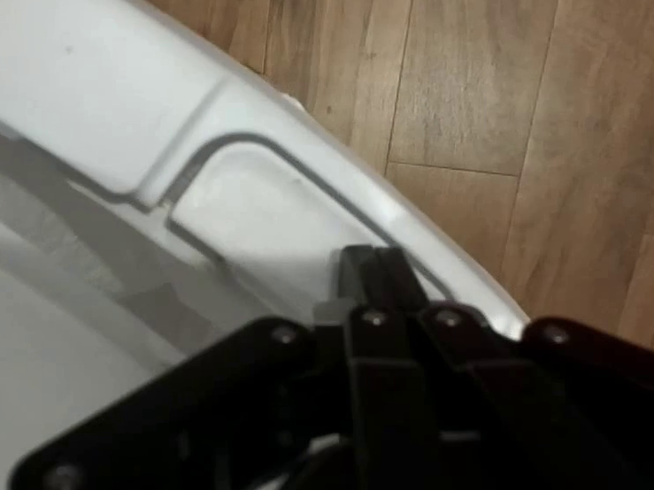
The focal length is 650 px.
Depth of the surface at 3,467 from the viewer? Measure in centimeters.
17.1 cm.
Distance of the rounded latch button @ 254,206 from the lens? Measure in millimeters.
161 mm.
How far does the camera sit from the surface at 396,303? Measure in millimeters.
142 mm.
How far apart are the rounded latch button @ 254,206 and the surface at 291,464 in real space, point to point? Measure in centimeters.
6.5 cm.
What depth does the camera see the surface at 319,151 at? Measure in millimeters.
167 mm.
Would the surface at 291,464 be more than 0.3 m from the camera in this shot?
No.
